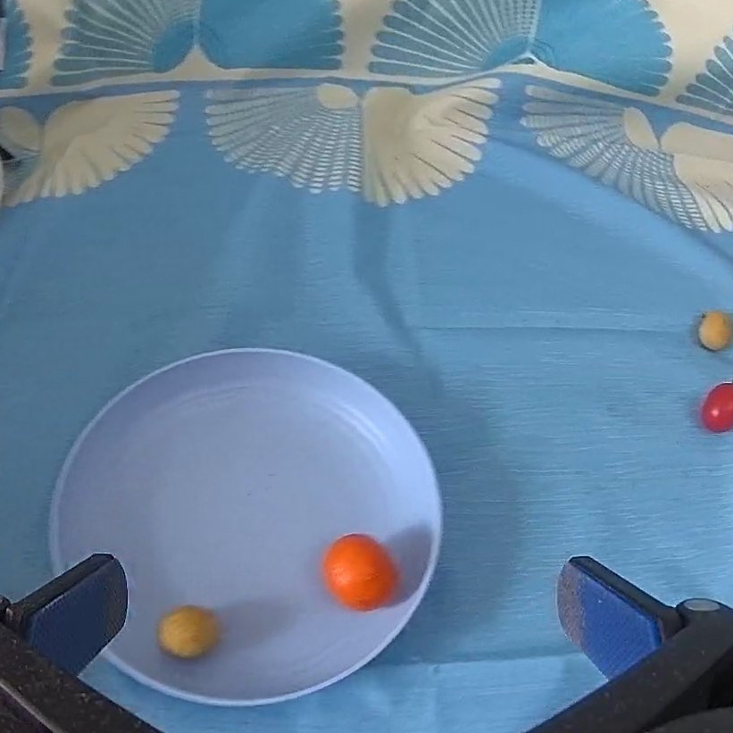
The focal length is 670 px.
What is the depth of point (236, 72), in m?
0.530
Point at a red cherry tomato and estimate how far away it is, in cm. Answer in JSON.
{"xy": [724, 406], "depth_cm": 35.6}
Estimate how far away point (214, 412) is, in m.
0.361
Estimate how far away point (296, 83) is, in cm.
53.3
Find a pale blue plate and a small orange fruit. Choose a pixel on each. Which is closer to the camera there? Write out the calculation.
Pale blue plate: pixel (219, 475), depth ≈ 34.5 cm
Small orange fruit: pixel (362, 576), depth ≈ 28.9 cm
Depths: 28.9 < 34.5
Answer: small orange fruit
